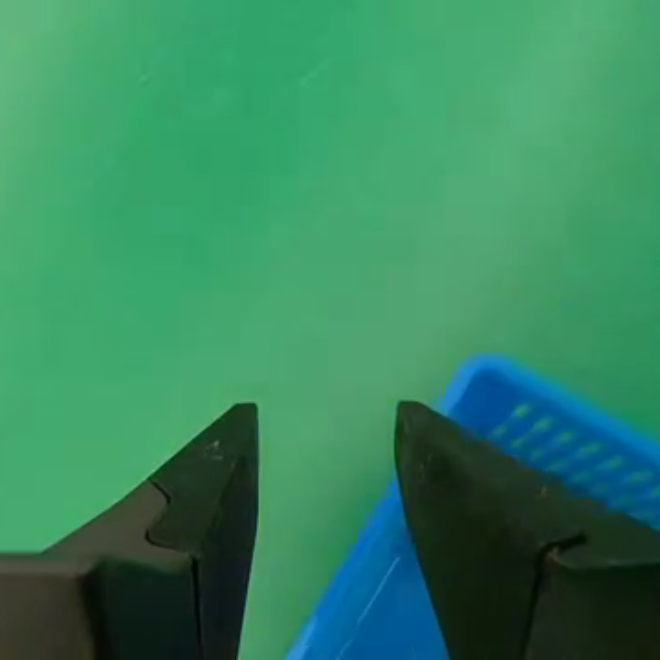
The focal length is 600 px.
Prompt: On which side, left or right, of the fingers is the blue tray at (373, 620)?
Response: right

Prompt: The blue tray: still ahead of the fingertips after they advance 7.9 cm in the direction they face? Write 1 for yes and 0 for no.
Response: 0

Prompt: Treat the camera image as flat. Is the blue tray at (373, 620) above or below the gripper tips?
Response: below

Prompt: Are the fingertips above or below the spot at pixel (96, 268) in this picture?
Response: below

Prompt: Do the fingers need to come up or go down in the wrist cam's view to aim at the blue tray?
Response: down

